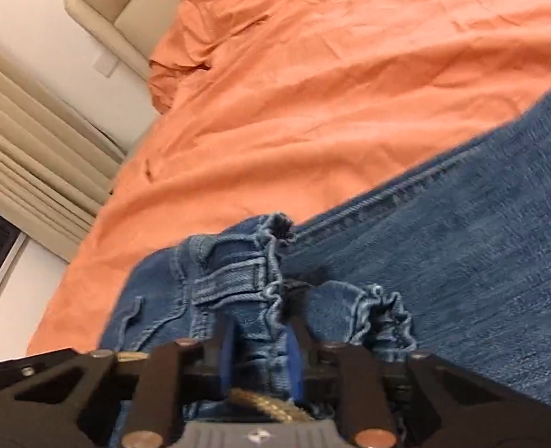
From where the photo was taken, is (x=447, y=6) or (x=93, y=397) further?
(x=447, y=6)

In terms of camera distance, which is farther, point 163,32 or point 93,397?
point 163,32

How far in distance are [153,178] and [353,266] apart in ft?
1.70

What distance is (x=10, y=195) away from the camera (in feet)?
3.79

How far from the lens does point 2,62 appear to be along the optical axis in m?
1.32

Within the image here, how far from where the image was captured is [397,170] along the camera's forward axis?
8.76 inches

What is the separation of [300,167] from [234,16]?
0.62m

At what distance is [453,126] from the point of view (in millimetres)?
204

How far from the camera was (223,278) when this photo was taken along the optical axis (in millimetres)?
152

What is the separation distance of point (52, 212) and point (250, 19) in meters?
0.99

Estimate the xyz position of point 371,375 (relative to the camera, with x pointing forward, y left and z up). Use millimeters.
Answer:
(81, -21, -33)

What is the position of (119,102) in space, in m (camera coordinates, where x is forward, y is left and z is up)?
(1.546, 0.662, 0.524)

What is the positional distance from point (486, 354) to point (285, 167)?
22.0 centimetres

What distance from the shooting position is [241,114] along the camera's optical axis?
462mm

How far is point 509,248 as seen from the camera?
13.7cm

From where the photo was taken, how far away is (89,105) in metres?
1.56

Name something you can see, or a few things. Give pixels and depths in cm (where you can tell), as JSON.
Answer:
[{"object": "drawstring", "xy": [265, 408]}, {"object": "jeans", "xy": [503, 299], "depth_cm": 13.1}]
